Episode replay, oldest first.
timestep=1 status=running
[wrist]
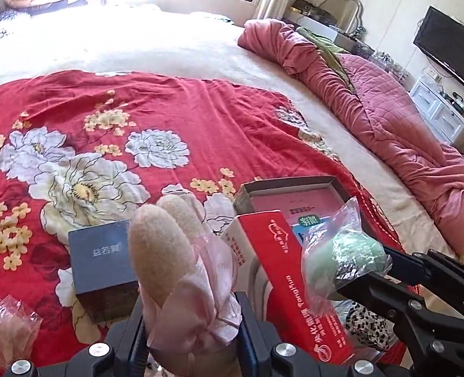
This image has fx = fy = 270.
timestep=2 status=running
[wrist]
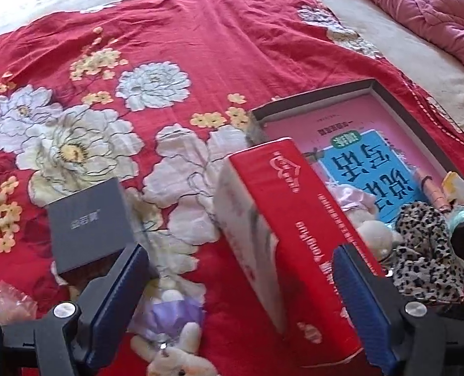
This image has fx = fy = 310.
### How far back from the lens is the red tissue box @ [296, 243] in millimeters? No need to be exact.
208 mm.

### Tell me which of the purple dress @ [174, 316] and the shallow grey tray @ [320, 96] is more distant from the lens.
The shallow grey tray.

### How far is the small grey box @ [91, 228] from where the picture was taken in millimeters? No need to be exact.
227 mm.

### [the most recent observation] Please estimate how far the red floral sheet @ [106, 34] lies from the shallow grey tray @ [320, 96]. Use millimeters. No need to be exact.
380 mm.

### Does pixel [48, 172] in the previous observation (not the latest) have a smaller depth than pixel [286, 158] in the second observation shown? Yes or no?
No.

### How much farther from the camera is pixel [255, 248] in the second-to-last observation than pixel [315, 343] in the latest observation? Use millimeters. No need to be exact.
54 mm.

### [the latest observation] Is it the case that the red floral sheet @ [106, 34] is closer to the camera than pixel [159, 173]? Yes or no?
No.

